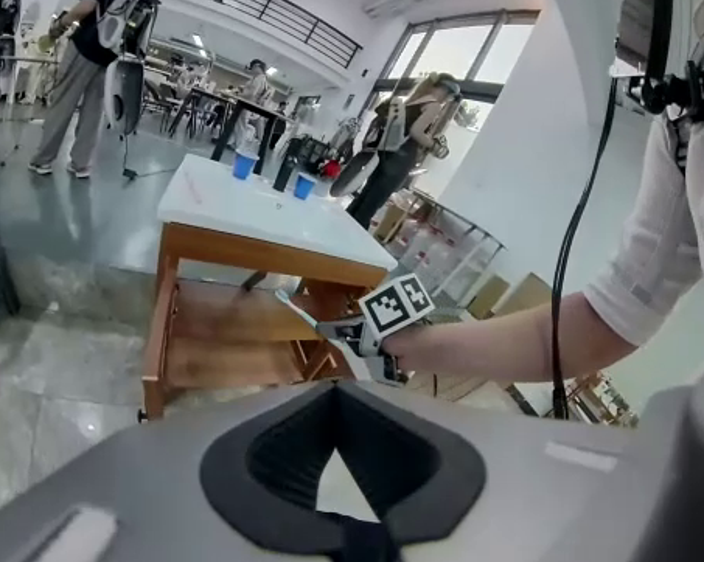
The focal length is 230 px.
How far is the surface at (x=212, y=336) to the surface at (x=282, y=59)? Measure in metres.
6.1
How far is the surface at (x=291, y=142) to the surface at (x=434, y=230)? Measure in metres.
2.0
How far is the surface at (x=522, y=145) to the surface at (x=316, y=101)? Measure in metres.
4.7
